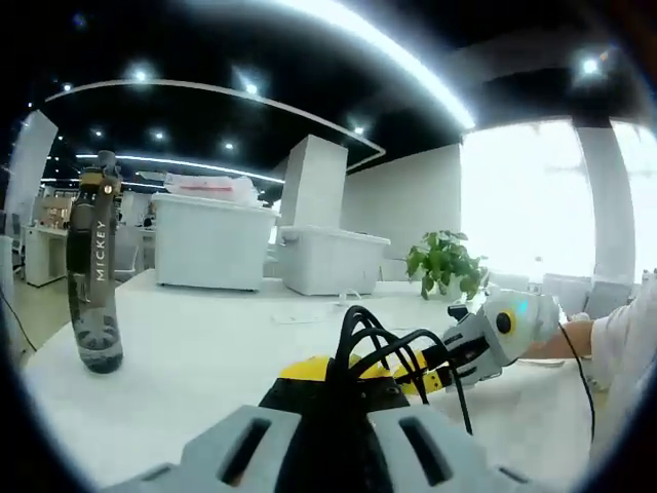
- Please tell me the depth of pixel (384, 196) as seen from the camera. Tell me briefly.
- From the lens, pixel (384, 196) is about 3651 mm away.
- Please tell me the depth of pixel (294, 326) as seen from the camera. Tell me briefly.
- From the lens, pixel (294, 326) is about 435 mm away.
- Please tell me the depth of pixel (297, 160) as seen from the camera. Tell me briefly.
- From the lens, pixel (297, 160) is about 3165 mm away.
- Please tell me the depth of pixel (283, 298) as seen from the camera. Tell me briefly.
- From the lens, pixel (283, 298) is about 667 mm away.
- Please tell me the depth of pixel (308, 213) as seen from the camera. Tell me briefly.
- From the lens, pixel (308, 213) is about 3010 mm away.
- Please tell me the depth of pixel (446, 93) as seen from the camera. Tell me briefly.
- From the lens, pixel (446, 93) is about 1508 mm away.
